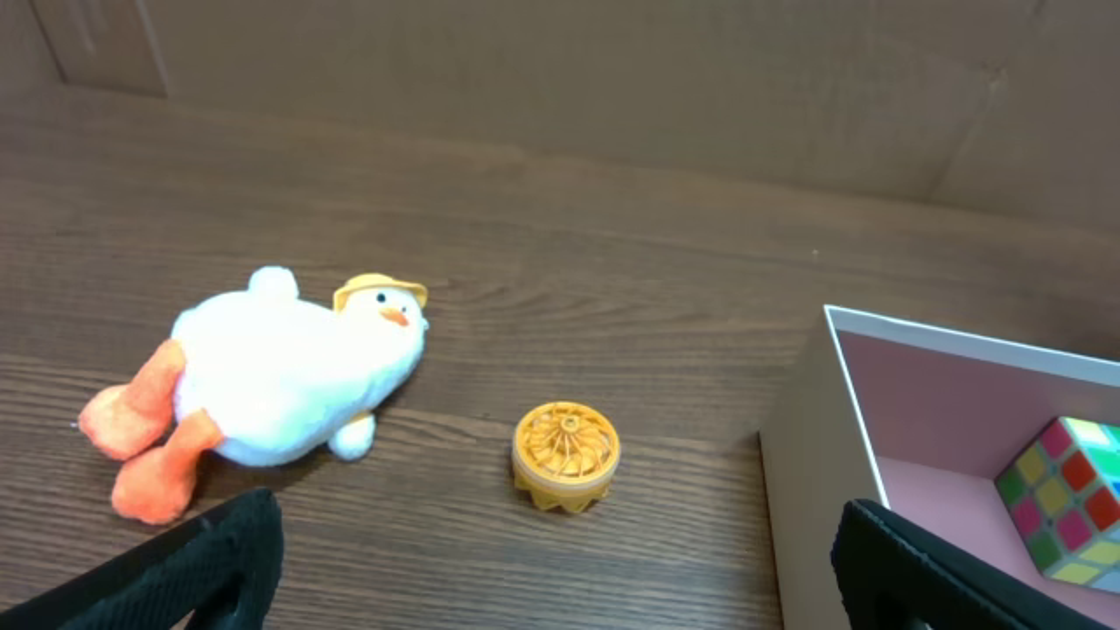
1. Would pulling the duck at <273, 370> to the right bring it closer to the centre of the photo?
yes
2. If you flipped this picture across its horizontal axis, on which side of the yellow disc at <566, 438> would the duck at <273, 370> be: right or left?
left
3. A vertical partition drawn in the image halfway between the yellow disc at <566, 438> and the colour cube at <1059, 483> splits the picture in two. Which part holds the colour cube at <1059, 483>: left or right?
right
